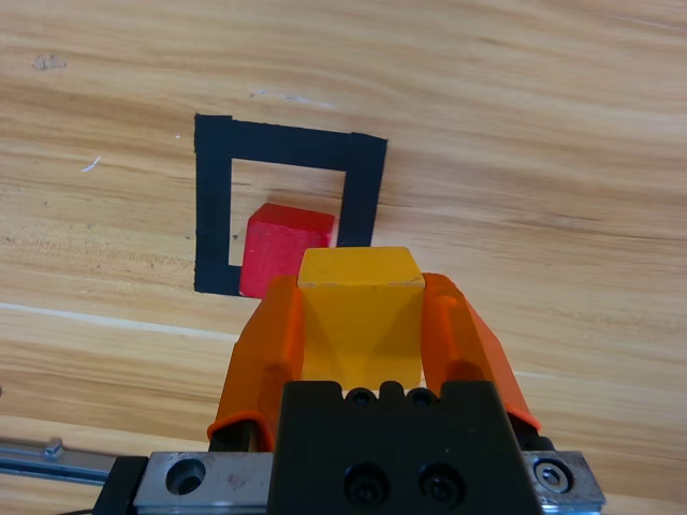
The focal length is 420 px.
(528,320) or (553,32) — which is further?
(528,320)

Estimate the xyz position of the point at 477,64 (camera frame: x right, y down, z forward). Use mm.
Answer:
(66, -100, 207)

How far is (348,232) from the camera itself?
241 millimetres

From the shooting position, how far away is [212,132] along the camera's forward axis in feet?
0.735

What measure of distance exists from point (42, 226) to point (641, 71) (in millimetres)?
336

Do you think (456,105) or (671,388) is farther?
(671,388)

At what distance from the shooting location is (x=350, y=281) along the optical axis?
5.31 inches

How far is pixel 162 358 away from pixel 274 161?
5.95 inches

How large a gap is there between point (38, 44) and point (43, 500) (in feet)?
1.076

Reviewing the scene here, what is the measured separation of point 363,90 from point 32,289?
23.5 cm

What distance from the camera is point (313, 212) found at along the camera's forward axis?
23.5cm

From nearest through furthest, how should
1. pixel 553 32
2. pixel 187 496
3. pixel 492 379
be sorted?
pixel 187 496 → pixel 492 379 → pixel 553 32

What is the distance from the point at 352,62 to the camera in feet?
0.687

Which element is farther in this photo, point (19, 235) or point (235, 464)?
point (19, 235)

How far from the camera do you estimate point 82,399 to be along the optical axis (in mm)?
291

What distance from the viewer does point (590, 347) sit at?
261 mm

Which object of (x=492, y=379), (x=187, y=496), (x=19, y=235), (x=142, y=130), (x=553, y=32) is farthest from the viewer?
(x=19, y=235)

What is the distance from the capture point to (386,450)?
7.0 cm

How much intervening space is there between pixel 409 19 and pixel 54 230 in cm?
23.0

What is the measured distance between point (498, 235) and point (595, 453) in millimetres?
180

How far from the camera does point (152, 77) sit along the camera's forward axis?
21.6cm

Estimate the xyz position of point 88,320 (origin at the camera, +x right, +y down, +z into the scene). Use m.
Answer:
(-0.164, 0.035, 0.268)

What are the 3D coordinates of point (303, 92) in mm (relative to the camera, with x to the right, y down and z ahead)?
(-21, -89, 215)
